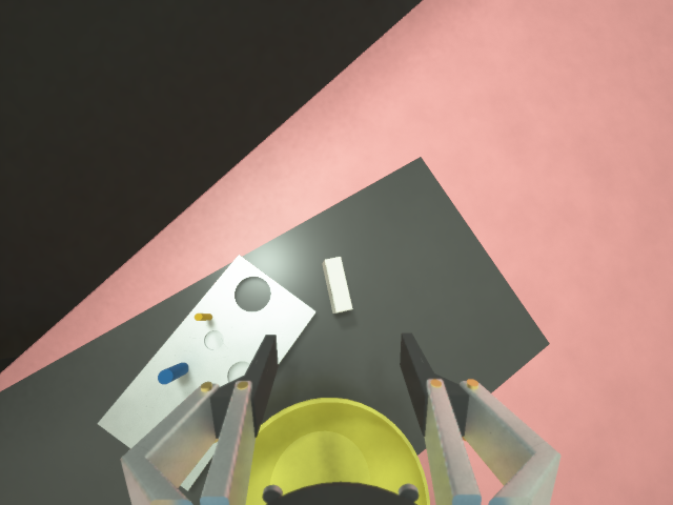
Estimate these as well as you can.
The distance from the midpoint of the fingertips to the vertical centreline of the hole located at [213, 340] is 10 centimeters.
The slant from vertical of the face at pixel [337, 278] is 90 deg.
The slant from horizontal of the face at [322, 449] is 0 deg.
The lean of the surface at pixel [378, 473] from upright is 56 deg.
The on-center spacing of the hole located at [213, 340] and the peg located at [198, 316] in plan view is 2 centimeters.
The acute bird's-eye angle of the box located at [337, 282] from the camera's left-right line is 77 deg.
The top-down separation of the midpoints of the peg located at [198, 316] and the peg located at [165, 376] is 5 centimeters.
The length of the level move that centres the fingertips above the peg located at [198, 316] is 10 centimeters.
